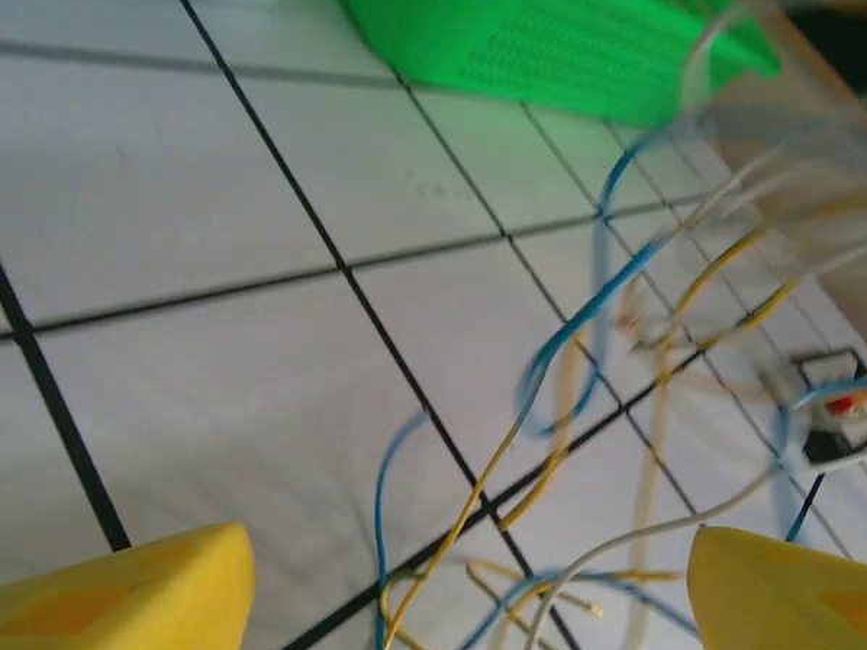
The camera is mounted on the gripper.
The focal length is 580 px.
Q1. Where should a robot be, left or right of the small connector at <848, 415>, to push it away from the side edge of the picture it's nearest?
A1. right

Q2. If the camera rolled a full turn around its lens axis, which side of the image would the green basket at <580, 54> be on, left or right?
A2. right

